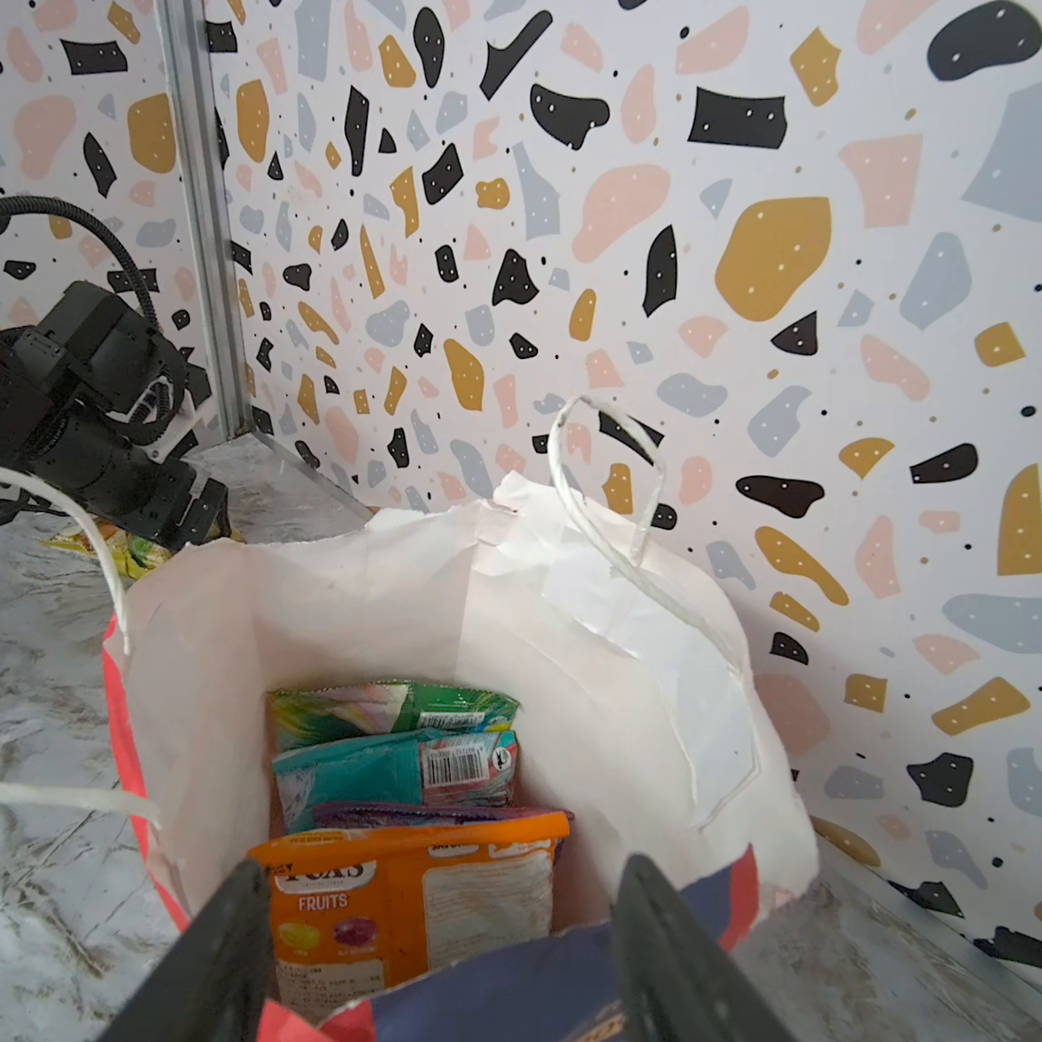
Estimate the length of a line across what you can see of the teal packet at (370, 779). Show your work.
Real size ~ 12.9 cm
Endpoints: (278, 791), (517, 760)
Size in pixels = sqrt((517 - 278)**2 + (791 - 760)**2) = 241 px
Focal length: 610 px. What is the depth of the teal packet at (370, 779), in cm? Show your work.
Distance = focal length * real size / size in pixels = 610 * 12.9 / 241 = 32.7 cm
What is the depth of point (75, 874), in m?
0.378
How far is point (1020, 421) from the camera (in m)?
0.301
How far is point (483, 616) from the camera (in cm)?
32.2
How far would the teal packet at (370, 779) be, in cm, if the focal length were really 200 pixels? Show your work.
Distance = focal length * real size / size in pixels = 200 * 12.9 / 241 = 10.7 cm
